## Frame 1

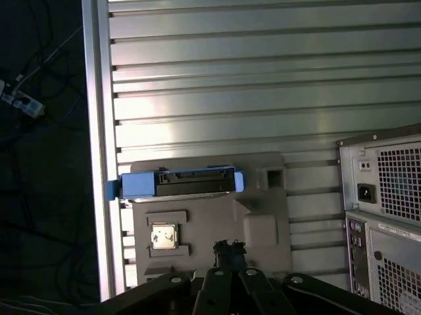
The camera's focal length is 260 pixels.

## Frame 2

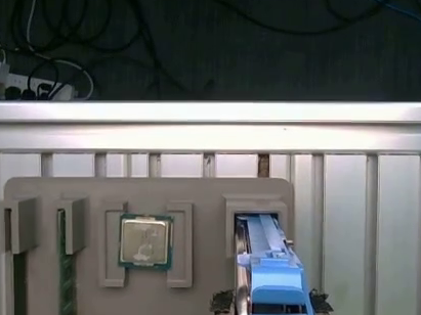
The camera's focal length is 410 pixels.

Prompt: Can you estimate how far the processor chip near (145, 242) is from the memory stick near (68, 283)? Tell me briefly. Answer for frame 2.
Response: Roughly 0.060 m.

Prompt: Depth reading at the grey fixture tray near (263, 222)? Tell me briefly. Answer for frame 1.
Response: Around 0.229 m.

